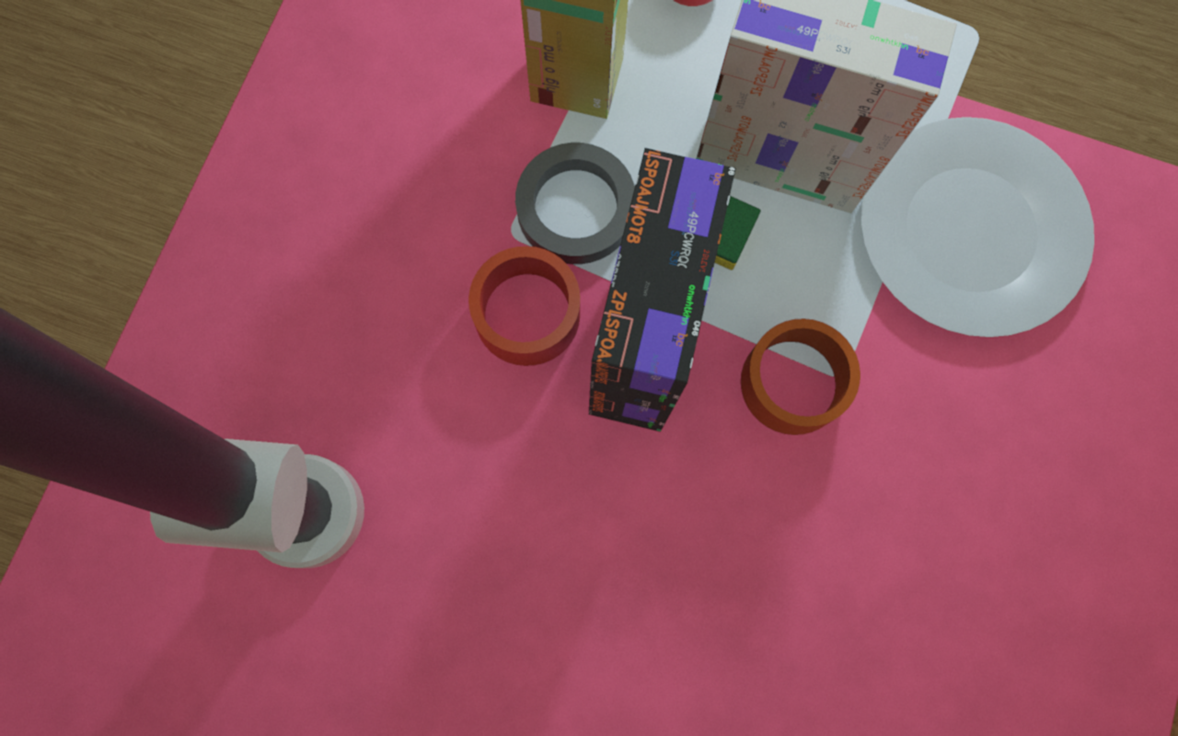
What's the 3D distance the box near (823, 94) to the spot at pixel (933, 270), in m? 0.238
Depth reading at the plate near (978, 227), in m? 0.865
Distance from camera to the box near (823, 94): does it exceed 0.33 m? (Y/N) Y
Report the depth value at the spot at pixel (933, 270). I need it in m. 0.855
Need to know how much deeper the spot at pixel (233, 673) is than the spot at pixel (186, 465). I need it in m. 0.290
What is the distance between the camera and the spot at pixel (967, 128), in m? 0.875
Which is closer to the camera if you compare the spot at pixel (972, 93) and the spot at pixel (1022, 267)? spot at pixel (1022, 267)
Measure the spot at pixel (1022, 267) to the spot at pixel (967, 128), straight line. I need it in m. 0.140
